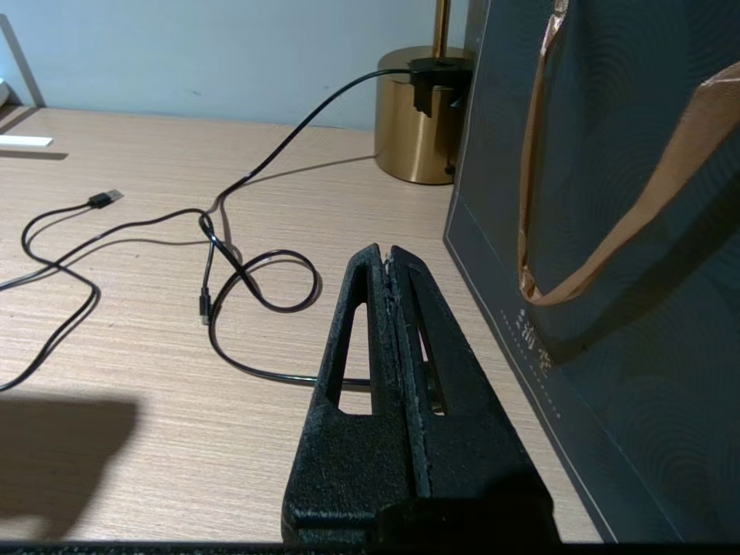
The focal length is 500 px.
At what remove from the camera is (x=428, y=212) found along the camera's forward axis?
533 mm

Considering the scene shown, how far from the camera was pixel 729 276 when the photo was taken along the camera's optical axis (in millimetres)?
195

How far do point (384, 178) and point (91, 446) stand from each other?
399 mm

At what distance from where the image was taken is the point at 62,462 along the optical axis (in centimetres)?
30.5

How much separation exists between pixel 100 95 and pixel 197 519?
595mm

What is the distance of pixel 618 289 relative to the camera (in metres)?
0.26

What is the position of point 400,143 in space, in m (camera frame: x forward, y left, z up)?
(0.552, -0.033, 0.148)

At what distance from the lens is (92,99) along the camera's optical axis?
65.5cm

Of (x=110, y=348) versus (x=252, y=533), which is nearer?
(x=252, y=533)

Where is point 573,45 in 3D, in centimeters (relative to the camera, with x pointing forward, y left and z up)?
(25.7, -10.3, 11.8)

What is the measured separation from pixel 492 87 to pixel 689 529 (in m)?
0.28

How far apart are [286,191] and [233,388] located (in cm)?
25.8

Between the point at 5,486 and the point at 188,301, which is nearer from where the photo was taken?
the point at 5,486

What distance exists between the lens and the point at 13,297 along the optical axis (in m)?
0.40

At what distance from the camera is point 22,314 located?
1.286 ft

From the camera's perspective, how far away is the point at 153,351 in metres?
0.38

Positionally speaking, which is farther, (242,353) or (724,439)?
(242,353)
